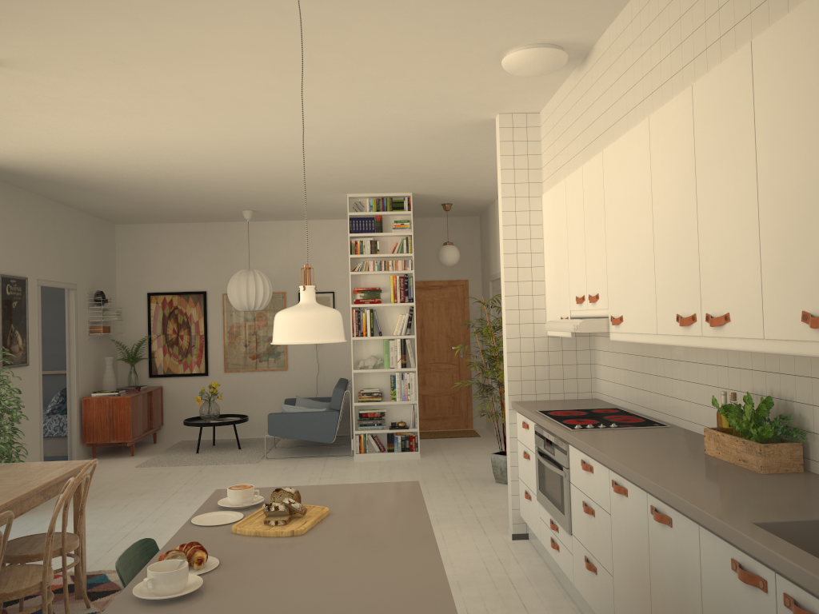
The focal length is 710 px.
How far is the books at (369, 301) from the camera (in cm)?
782.8
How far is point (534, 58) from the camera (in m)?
3.732
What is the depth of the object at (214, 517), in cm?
233.6
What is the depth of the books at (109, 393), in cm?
831.1
